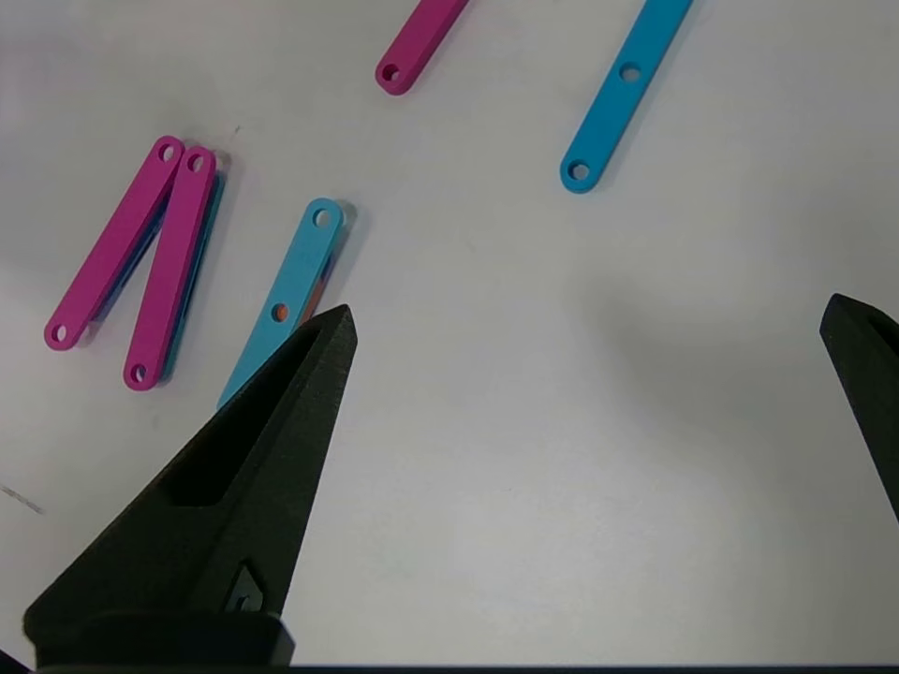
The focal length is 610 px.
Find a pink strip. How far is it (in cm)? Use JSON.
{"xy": [127, 226], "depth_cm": 31.8}
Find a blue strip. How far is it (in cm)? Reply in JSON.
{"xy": [585, 169], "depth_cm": 27.9}
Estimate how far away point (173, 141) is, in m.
0.32
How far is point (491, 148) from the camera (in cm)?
29.2
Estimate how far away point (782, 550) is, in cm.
24.3
